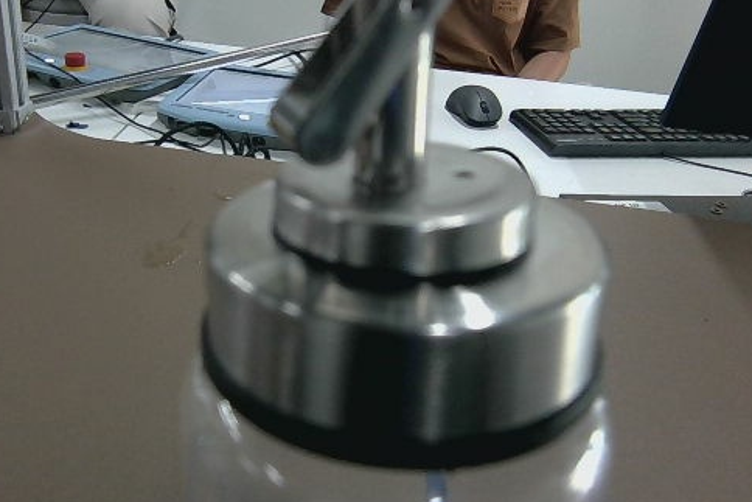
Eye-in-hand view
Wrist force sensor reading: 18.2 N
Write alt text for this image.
Close-up of a metal-topped clear container in front of a desk with computer equipment.

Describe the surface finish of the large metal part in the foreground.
It has a smooth, brushed silver finish with bright reflections.

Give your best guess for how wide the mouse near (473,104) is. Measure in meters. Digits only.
0.079

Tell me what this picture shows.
A clear container with a silver metal top stands close to the camera on a brown surface, with a white desk holding a black keyboard and mouse, blue-framed devices and partly visible people behind it.

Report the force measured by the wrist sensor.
The wrist sensor measures a force of 18.2 N.

